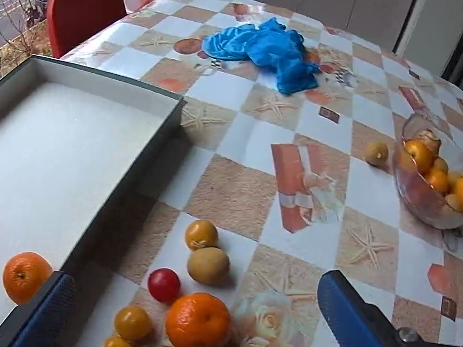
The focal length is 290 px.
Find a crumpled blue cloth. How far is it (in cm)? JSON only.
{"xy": [264, 52], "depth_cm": 32.3}
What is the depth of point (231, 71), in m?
0.333
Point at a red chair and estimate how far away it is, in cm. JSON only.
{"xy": [83, 10], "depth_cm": 75.0}
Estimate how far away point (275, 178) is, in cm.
24.2
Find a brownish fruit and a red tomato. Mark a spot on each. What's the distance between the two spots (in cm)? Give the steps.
Brownish fruit: pixel (208, 264), depth ≈ 17.5 cm
Red tomato: pixel (164, 285), depth ≈ 17.2 cm
Offset in the image plane ≈ 3.0 cm
Depth offset = 17.5 − 17.2 = 0.3 cm
Distance = √(offset in the image plane² + depth offset²) = √(3.0² + 0.3²) = 3.0 cm
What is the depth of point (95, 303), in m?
0.177
